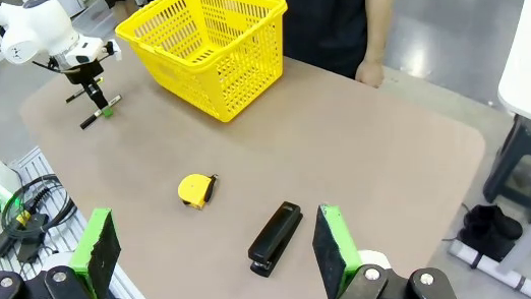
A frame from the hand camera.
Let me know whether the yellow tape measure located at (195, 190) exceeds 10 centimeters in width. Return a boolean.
false
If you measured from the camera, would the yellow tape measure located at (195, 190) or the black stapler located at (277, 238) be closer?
the black stapler
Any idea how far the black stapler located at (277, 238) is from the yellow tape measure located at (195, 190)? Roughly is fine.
19 centimeters
